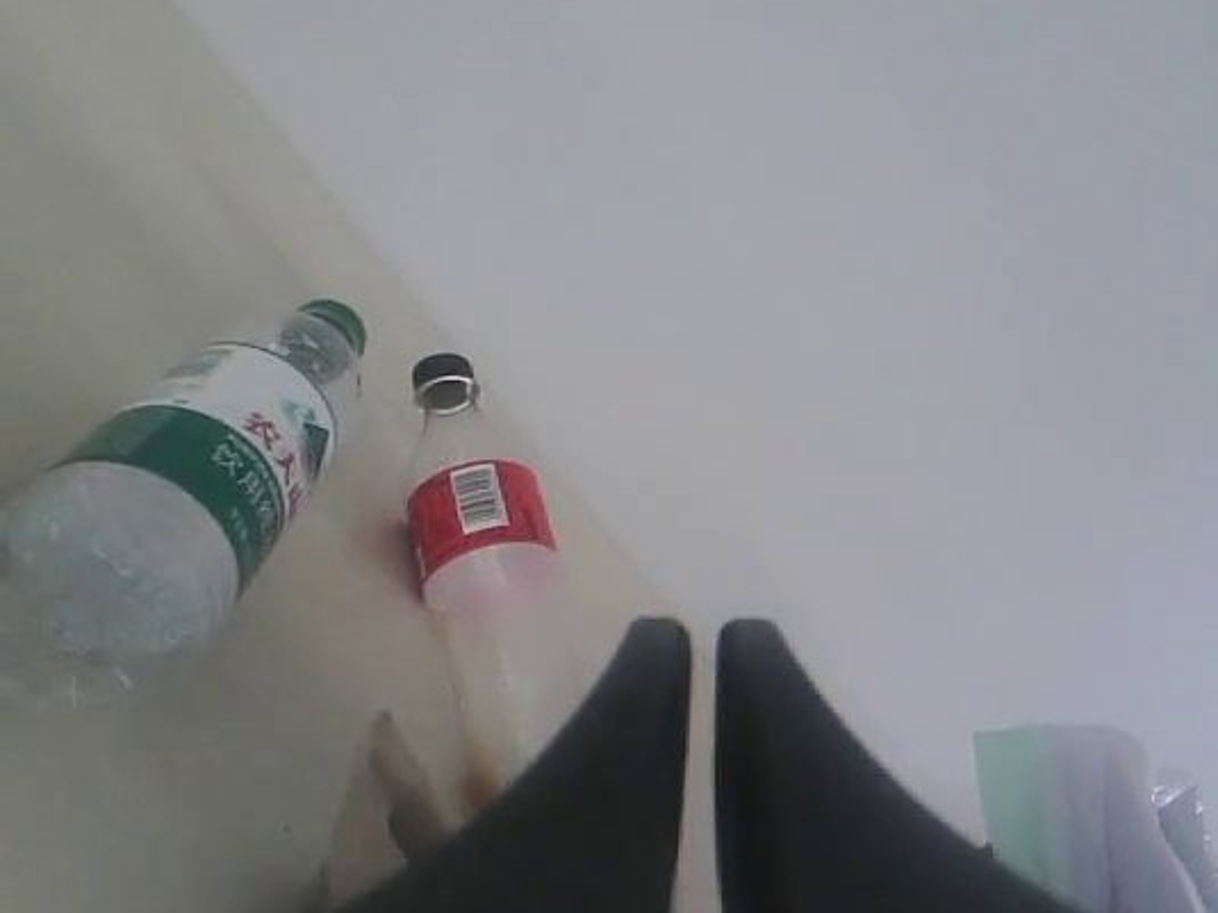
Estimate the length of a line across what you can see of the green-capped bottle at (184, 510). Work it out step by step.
Physical size ≈ 6.3 cm
Endpoints: (109, 417), (247, 587)
Size in pixels = √((247 − 109)² + (587 − 417)²) = 219 px
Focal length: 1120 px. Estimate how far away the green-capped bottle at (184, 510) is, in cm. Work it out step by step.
Depth = focal length × physical size ÷ size in pixels = 1120 × 6.3 ÷ 219 = 32.2 cm
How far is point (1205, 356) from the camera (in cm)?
66.2
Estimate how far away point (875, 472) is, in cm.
73.1
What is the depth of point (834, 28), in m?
0.592
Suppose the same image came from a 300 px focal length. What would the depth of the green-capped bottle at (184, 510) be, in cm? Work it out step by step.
Depth = focal length × physical size ÷ size in pixels = 300 × 6.3 ÷ 219 = 8.6 cm
